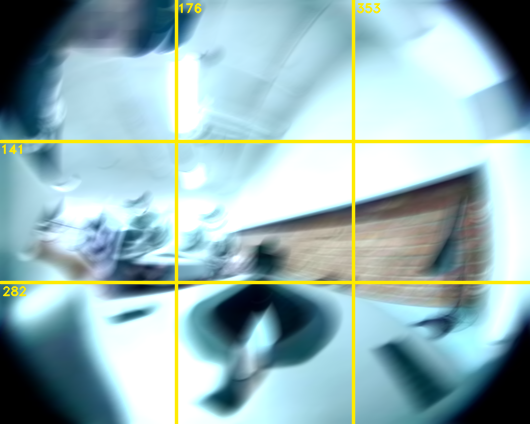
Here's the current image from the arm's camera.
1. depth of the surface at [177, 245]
Approximately 12.6 feet.
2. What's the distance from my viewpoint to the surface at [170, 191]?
It's about 13.3 feet away.
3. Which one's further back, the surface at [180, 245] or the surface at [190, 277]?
The surface at [180, 245], I'd say.
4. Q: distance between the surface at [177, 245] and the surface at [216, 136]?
It comes to 12.7 feet.
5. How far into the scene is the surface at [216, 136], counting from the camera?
About 7.4 feet.
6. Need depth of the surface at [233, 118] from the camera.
5.2 feet from the camera.
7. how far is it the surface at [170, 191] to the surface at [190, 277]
About 17.4 feet, straight-line.
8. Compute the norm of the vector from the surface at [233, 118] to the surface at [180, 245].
Straight line: 14.3 feet.
